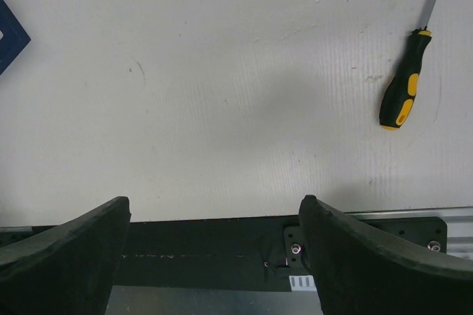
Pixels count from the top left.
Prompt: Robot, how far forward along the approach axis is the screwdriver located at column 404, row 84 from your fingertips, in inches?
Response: 7 inches.

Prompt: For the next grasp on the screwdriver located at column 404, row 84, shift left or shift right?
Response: Right.

